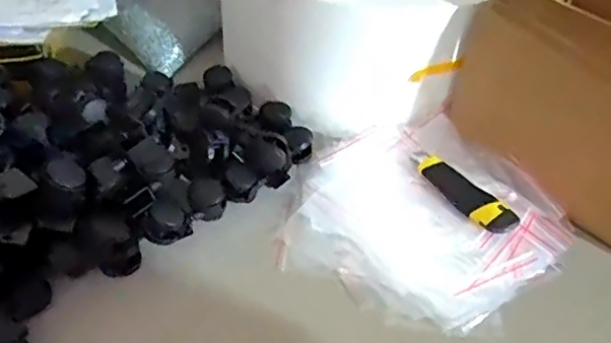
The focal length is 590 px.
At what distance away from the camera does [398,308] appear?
0.619 metres

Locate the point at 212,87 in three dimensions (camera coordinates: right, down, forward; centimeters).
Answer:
(-13.6, -12.3, 86.4)

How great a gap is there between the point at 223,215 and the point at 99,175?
0.513 feet

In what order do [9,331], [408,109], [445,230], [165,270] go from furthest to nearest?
1. [408,109]
2. [445,230]
3. [165,270]
4. [9,331]

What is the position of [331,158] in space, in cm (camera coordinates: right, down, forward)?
(3.4, -1.7, 76.8)

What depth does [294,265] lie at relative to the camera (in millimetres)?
663

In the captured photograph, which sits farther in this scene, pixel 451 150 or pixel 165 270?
pixel 451 150

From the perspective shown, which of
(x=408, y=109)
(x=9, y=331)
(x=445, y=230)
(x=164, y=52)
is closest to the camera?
(x=9, y=331)

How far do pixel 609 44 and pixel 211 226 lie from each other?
467 millimetres

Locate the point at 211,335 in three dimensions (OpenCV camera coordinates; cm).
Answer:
(-8.6, 15.0, 54.3)

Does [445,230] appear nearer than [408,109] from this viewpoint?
Yes

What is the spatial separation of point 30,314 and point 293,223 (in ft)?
0.961

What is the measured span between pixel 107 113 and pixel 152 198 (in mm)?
130

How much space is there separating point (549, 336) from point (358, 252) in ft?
0.703

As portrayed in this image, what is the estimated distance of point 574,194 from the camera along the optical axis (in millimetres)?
734

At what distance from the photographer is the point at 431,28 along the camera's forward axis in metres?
0.716

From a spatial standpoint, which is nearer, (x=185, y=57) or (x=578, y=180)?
(x=578, y=180)

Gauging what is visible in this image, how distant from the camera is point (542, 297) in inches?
25.31

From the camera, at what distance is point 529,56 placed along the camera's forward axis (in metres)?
0.676

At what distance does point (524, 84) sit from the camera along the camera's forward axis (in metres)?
0.701

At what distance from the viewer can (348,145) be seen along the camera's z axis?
2.583ft

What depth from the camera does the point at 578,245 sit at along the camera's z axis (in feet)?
2.264

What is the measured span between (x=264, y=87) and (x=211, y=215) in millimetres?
227
